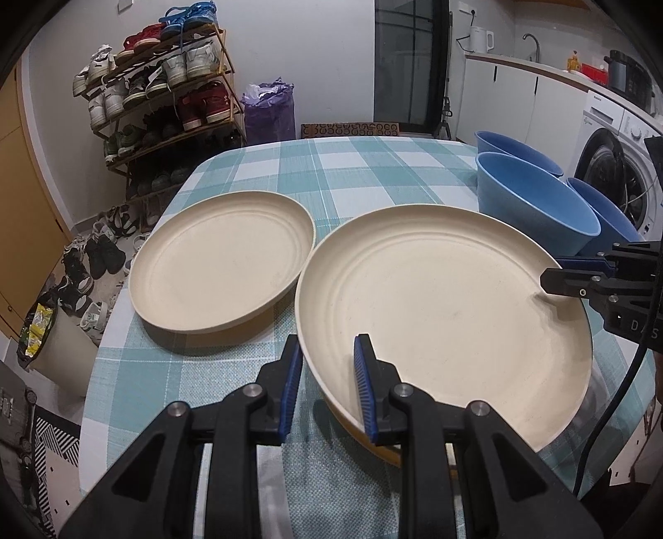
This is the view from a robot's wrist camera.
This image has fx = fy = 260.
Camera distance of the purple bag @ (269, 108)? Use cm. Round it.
72 cm
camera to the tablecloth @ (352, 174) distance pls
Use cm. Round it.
37 cm
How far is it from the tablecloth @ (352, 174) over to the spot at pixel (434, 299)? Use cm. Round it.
27 cm
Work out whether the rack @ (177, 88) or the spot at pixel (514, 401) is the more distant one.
The rack @ (177, 88)
